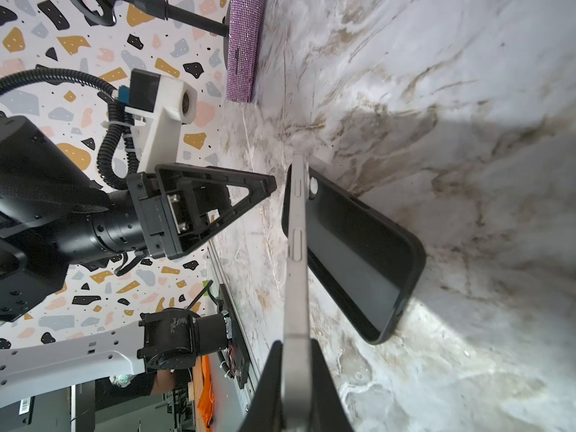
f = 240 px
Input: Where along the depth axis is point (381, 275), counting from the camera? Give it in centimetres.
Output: 14.5
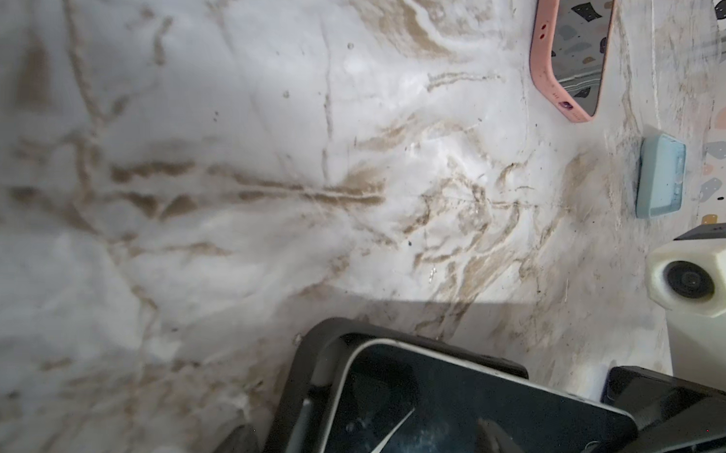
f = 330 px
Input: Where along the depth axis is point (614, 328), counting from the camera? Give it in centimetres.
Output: 29.8
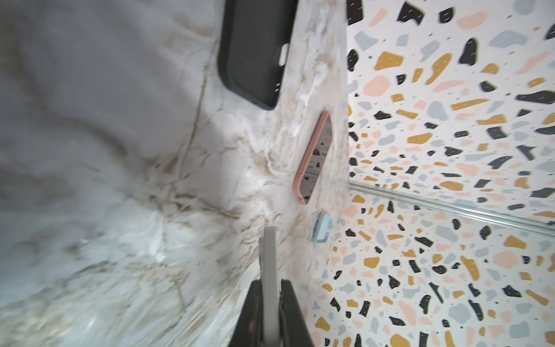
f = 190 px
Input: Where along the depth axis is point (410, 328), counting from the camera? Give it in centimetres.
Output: 66.5
